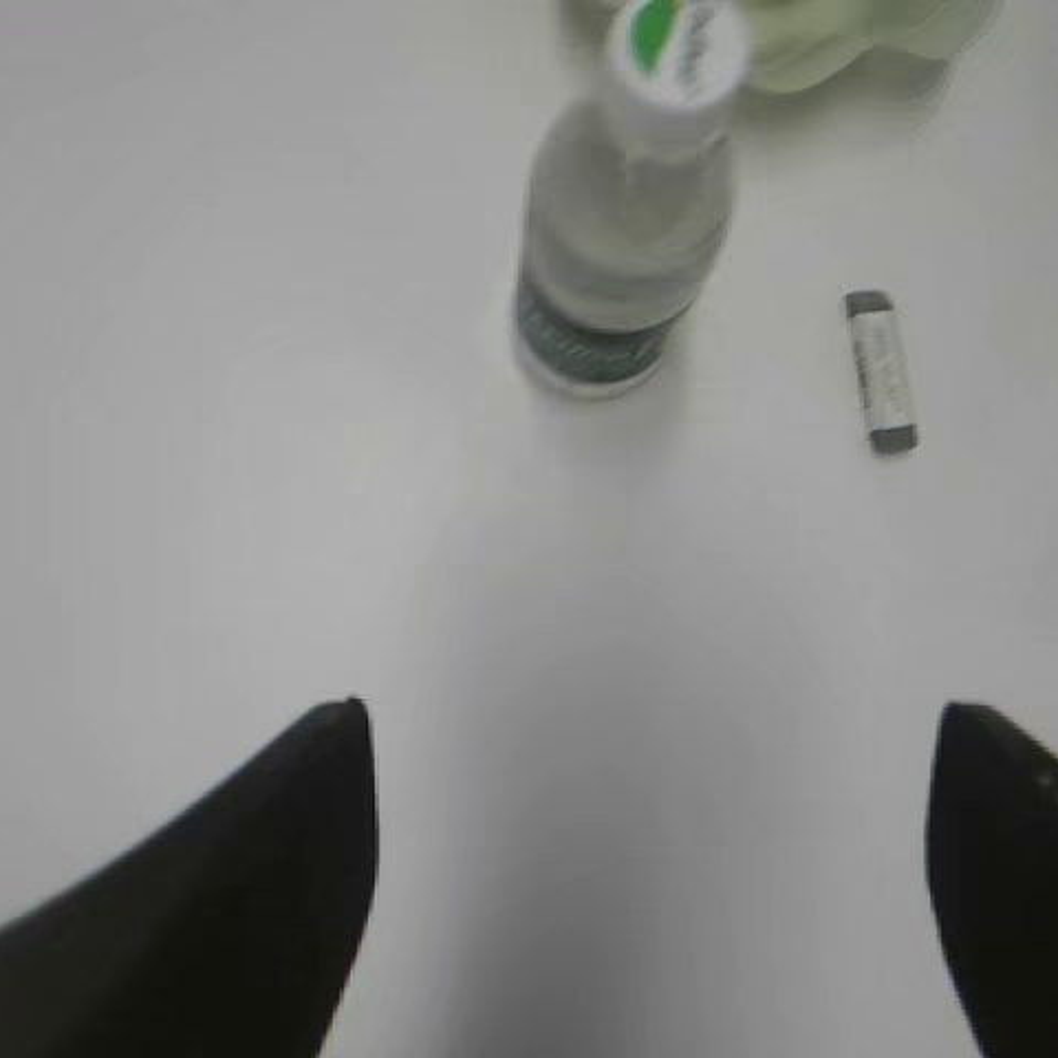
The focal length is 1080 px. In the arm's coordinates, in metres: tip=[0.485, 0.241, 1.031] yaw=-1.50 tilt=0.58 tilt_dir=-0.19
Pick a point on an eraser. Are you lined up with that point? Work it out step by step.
Eraser: pixel (878, 371)
Spot straight below the gripper: (506, 738)
Error right in the image: about 0.134 m
Error up in the image: about 0.135 m
Image right, in the arm's axes = (cos(yaw), sin(yaw)) = (cos(-1.50), sin(-1.50)) = (0.071, -0.997)
Image up, in the arm's axes = (-sin(yaw), cos(yaw)) = (0.997, 0.071)
Move = error right * image right + error up * image up = 0.134 * (0.071, -0.997) + 0.135 * (0.997, 0.071) = (0.144, -0.124) m
New position = tip + move = (0.485, 0.241) + (0.144, -0.124) = (0.629, 0.117) m
Length of the move = sqrt(0.144^2 + (-0.124)^2) = 0.190 m
Lined up (within 0.02 m)? 0.190 >= 0.02, so no
